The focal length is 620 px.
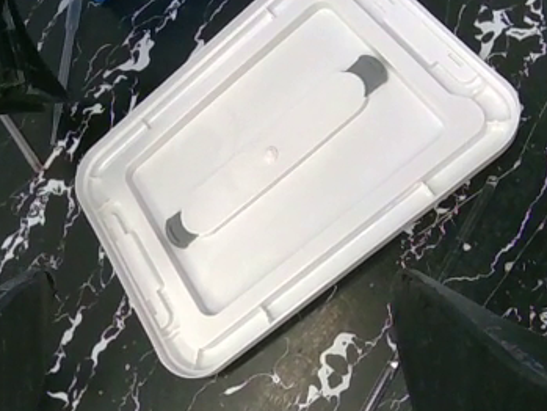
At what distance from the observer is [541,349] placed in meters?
0.097

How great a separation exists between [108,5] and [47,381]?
1.133 feet

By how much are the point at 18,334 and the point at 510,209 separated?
0.333 m

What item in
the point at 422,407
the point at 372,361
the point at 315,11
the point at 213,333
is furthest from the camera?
the point at 315,11

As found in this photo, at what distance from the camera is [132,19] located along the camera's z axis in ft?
1.825

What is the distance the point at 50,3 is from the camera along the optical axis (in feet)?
1.995

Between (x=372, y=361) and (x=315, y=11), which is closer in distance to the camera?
(x=372, y=361)

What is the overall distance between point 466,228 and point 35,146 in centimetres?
38.7

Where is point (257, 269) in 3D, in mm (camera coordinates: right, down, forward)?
(-12, 45, 435)

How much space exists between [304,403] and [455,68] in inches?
9.48

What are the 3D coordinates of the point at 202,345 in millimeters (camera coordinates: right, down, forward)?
(-49, 98, 426)

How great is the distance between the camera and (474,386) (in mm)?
103

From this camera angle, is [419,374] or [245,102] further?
[245,102]

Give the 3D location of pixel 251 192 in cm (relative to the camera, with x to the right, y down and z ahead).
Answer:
(-1.7, -1.0, 45.5)

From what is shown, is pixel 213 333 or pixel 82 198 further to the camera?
pixel 82 198

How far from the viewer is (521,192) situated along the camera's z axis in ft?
1.274

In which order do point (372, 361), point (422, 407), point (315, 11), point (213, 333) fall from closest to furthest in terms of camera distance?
point (422, 407)
point (372, 361)
point (213, 333)
point (315, 11)

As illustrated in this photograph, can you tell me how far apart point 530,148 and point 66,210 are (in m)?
0.366

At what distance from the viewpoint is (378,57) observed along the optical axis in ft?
1.460

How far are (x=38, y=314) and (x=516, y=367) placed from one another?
98 millimetres

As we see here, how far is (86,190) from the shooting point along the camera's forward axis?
19.69 inches

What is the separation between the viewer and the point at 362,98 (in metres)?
0.441

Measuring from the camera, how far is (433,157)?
15.95 inches
